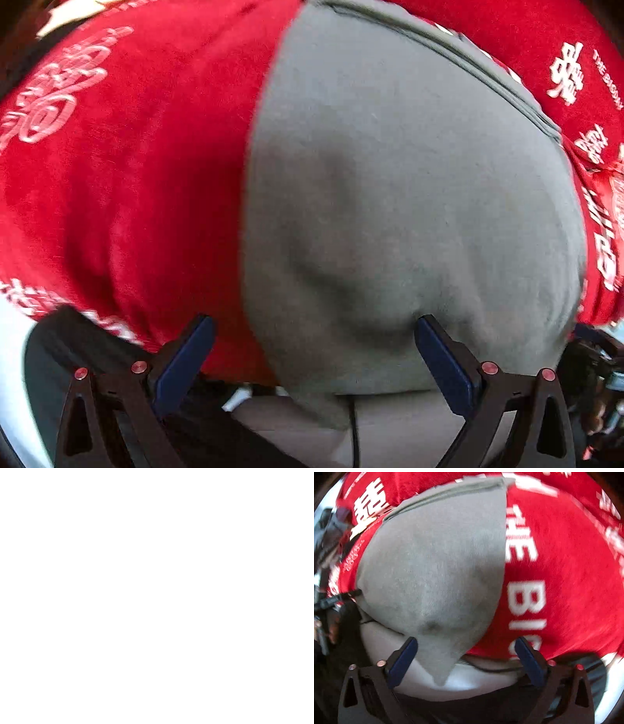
What's the extra depth of the garment located at (434, 569) beyond the spot at pixel (408, 652)? Give it in mm. It's 55 mm deeper.
Need depth of the red cloth located at (565, 569) from the camera. Give it in mm. 109 mm or so.
From the camera, how far is the spot at pixel (537, 674)? Give it in mm. The camera is 65 mm from the spot at pixel (537, 674).
Estimate the camera's range to the spot at pixel (480, 565). Give it in mm. 139 mm or so.
